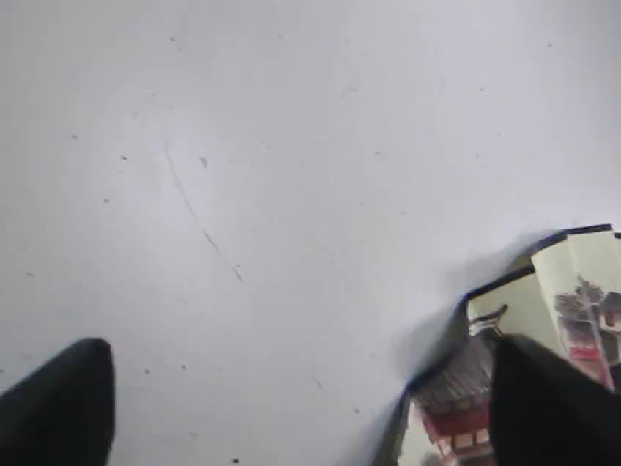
Give the lateral move that would center the gripper on the fan at pixel 605,292. Answer in cm.
Answer:
right: 17.4
Along the viewing direction, how far away is the fan at pixel 605,292 (cm)? Leave out the unit.
Answer:
37.2
